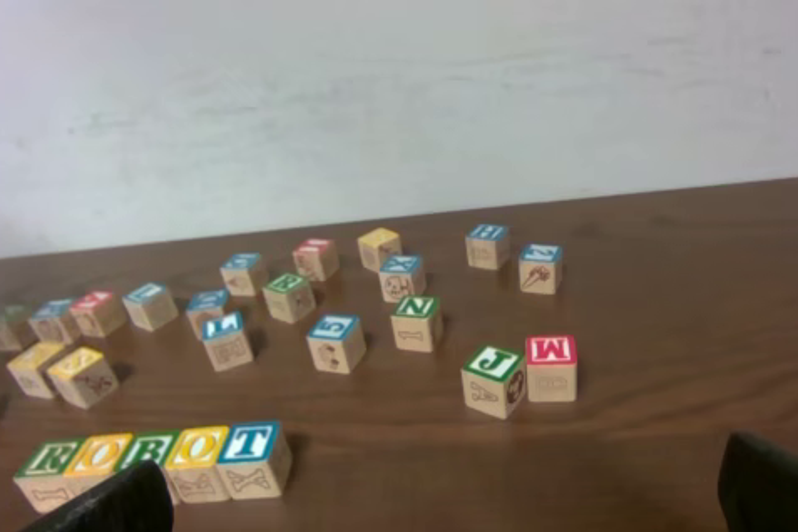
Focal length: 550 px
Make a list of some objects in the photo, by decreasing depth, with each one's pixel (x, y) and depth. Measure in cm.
wooden letter block: [378, 245], 50.3 cm
wooden letter block: [243, 275], 50.0 cm
wooden letter block: [487, 245], 48.3 cm
wooden letter block: [151, 306], 47.5 cm
wooden letter block: [52, 322], 46.9 cm
wooden letter block: [290, 298], 45.3 cm
wooden letter block: [400, 276], 45.1 cm
wooden letter block: [539, 265], 43.7 cm
wooden letter block: [225, 340], 40.6 cm
wooden letter block: [29, 368], 40.2 cm
wooden letter block: [82, 377], 39.1 cm
wooden letter block: [417, 322], 39.0 cm
wooden letter block: [337, 343], 38.0 cm
wooden letter block: [551, 360], 32.9 cm
wooden letter block: [494, 382], 32.4 cm
wooden letter block: [40, 479], 30.4 cm
wooden letter block: [255, 460], 29.2 cm

